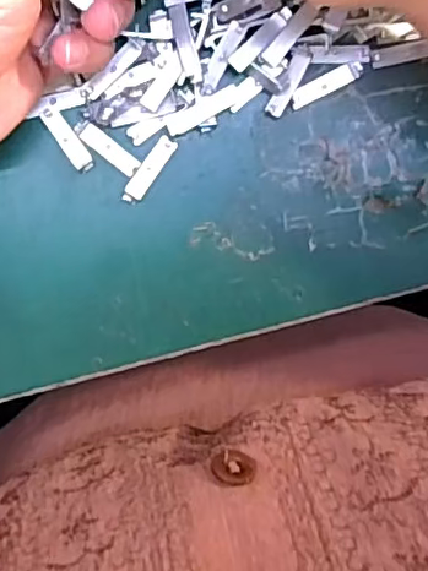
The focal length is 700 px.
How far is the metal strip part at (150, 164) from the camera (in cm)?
26.9
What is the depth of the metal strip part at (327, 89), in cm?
27.0
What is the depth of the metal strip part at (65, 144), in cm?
26.8
